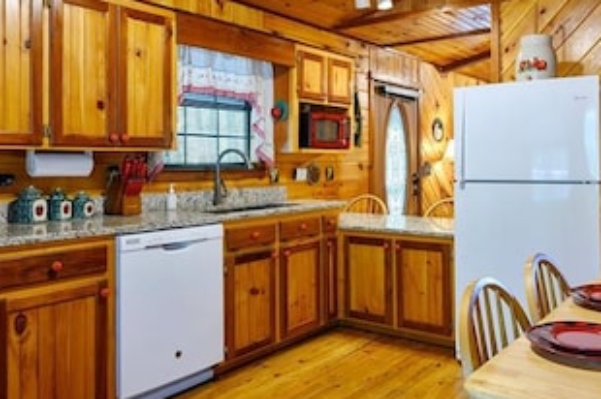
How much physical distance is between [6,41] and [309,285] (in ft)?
7.21

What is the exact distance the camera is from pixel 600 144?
2636 millimetres

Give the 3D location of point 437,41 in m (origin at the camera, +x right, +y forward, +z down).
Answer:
(1.33, 5.17, -1.53)

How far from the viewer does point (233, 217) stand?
10.7 ft

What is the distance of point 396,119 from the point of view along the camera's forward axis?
567cm

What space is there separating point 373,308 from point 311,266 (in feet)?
1.77

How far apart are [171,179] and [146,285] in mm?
1038

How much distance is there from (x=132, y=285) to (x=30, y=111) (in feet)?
3.12

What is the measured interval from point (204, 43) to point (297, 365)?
210 centimetres

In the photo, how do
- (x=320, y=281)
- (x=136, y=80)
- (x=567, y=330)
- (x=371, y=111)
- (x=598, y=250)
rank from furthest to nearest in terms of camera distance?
(x=371, y=111), (x=320, y=281), (x=136, y=80), (x=598, y=250), (x=567, y=330)

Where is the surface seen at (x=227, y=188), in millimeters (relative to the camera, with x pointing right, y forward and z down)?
(-485, 4028, -85)

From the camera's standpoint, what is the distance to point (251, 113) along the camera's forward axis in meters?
4.22

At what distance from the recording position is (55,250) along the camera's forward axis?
8.44ft

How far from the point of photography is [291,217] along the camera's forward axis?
12.0ft

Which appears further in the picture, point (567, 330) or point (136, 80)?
point (136, 80)

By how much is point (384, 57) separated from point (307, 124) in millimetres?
1570

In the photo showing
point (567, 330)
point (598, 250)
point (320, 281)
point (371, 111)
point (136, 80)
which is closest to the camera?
point (567, 330)

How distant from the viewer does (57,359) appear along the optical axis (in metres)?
2.60

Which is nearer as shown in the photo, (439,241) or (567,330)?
(567,330)

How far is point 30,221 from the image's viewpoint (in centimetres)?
297

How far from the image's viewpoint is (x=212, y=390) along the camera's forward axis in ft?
10.4

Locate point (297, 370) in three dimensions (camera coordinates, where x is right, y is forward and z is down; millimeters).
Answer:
(6, 3358, 992)
